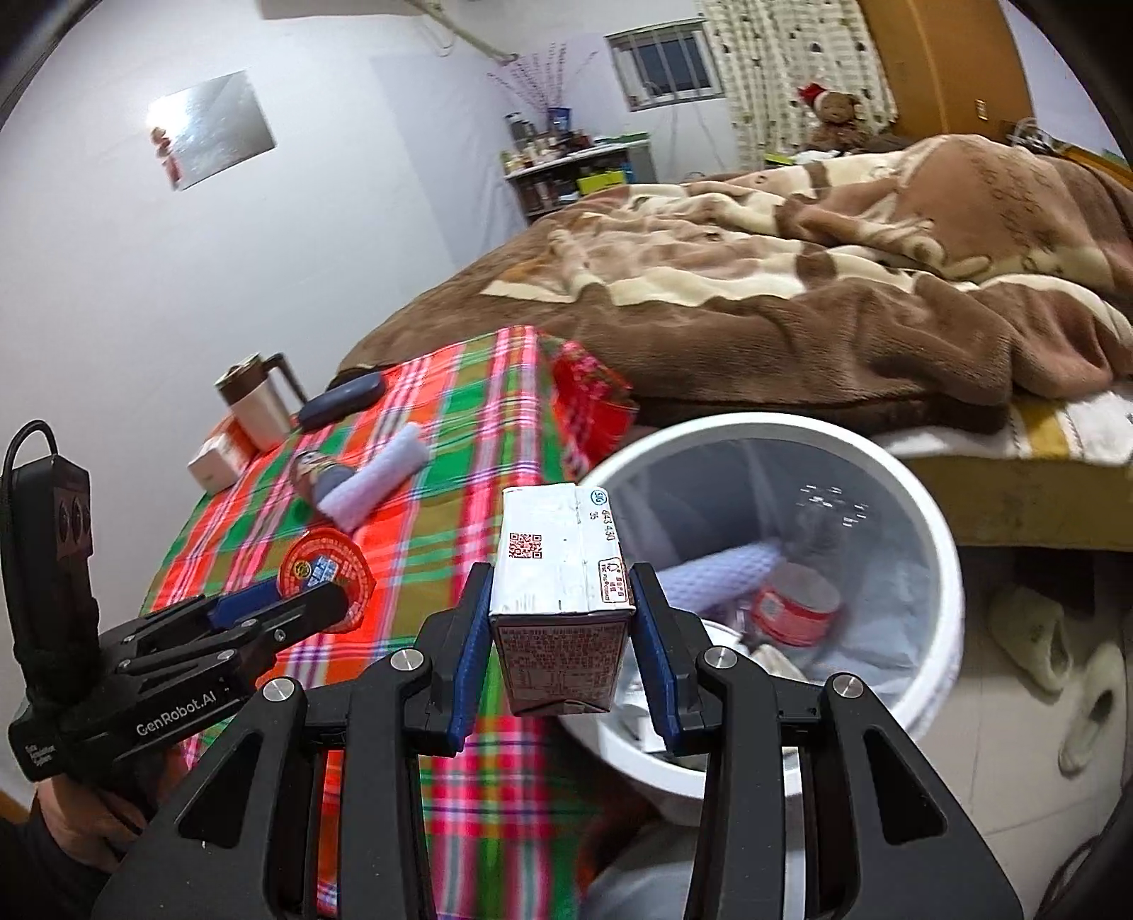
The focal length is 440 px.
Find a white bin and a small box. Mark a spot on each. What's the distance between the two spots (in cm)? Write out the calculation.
White bin: at (706, 477), depth ≈ 30.7 cm
Small box: at (560, 611), depth ≈ 10.1 cm
Gap in the image plane ≈ 11.4 cm
Depth gap = 30.7 - 10.1 = 20.6 cm
Total distance = √(gap in the image plane² + depth gap²) = √(11.4² + 20.6²) = 23.5 cm
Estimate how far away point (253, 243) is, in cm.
97.3
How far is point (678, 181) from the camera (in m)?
2.016
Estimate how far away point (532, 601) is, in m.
0.103
